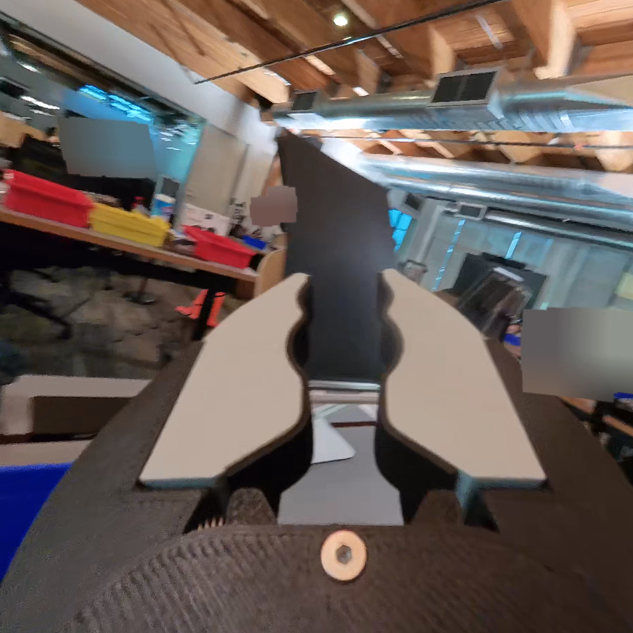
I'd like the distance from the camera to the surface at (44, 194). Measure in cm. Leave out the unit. 149.1
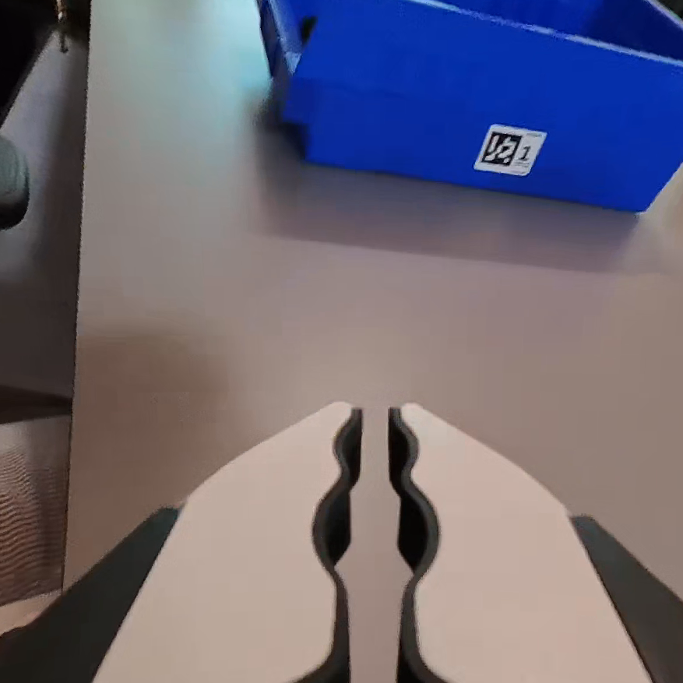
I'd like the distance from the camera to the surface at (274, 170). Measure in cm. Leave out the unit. 41.0
